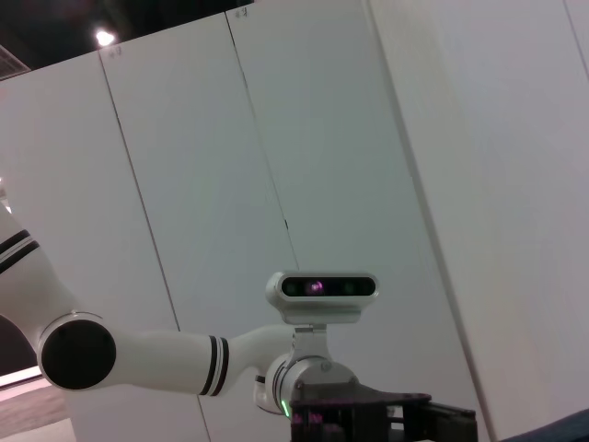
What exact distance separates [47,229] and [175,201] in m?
0.382

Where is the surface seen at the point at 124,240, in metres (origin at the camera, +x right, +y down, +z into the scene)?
(-0.516, 0.054, 1.639)

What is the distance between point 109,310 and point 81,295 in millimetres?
93

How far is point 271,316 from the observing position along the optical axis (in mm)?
1614

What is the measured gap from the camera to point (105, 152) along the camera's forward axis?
165.0 cm

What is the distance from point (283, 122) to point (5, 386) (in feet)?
13.149

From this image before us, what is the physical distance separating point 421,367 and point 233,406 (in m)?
0.550

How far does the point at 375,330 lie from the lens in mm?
1597

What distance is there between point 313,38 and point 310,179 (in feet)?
1.327

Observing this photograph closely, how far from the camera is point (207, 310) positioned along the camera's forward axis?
5.324 ft

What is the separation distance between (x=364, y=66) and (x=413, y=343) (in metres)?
0.803

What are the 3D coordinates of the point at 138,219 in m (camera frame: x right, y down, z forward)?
(-0.476, -0.009, 1.640)

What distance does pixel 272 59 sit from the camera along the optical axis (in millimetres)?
1622

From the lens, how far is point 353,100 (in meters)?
1.607

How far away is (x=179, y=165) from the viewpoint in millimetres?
1640

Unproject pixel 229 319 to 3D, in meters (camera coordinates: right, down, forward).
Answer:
(-0.207, 0.283, 1.619)

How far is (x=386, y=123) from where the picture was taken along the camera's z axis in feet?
5.245

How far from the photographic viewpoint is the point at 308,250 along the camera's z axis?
1.612 m
